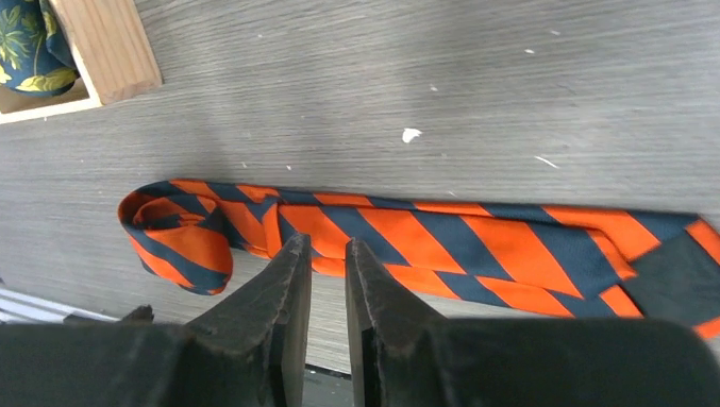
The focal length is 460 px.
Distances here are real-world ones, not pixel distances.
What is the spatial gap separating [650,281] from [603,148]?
0.217ft

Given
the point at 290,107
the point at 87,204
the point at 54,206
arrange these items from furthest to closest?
the point at 54,206, the point at 87,204, the point at 290,107

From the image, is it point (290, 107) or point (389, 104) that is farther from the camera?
point (290, 107)

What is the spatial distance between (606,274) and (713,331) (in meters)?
0.049

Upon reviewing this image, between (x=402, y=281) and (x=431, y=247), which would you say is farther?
(x=402, y=281)

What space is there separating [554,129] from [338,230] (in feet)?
0.421

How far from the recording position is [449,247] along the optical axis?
24.7 centimetres

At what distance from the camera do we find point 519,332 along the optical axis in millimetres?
35

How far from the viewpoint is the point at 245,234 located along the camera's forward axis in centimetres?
30.7

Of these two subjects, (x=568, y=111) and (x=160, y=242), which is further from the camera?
(x=160, y=242)

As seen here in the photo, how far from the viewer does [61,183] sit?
0.400 meters

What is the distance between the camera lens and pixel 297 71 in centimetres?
24.4

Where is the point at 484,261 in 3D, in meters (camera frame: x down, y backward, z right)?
(0.030, -0.241, 0.064)

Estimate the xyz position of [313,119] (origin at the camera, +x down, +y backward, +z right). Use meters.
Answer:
(-0.047, -0.255, -0.026)

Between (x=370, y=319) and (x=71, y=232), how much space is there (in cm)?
45.3

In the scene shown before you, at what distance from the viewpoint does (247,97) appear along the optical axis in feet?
0.874

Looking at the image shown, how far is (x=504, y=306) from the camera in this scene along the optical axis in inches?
10.12

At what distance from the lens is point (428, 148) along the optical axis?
0.235 metres

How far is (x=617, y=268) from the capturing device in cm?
21.5

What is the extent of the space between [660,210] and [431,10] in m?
0.132

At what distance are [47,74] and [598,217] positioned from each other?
294 mm

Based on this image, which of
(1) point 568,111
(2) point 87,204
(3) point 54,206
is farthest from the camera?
(3) point 54,206

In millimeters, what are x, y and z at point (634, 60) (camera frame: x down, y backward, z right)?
(-56, -181, 106)
